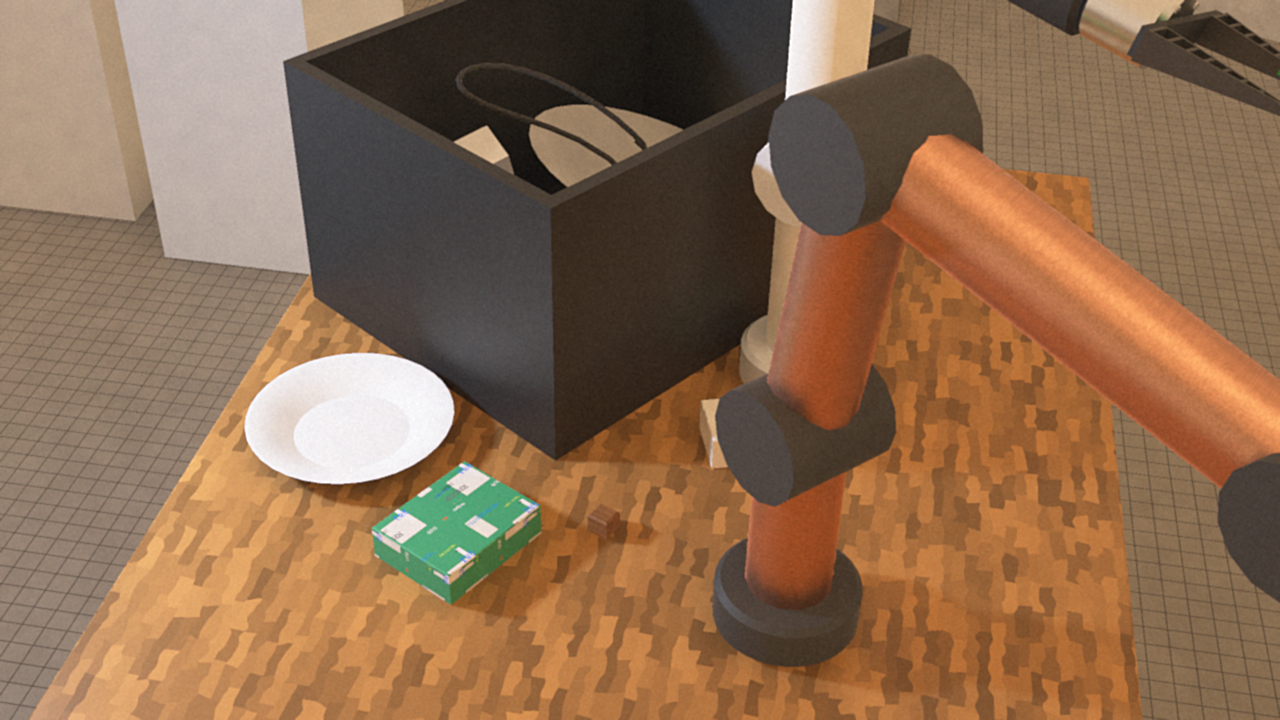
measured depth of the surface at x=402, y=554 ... 1051 mm
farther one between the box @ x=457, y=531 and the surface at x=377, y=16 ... the surface at x=377, y=16
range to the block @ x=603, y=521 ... 1087 mm
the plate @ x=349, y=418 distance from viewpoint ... 1191 mm
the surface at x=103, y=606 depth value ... 1036 mm
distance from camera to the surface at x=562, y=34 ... 1391 mm
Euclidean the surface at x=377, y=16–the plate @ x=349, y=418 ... 1607 mm
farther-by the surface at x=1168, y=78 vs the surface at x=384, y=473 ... 2130 mm
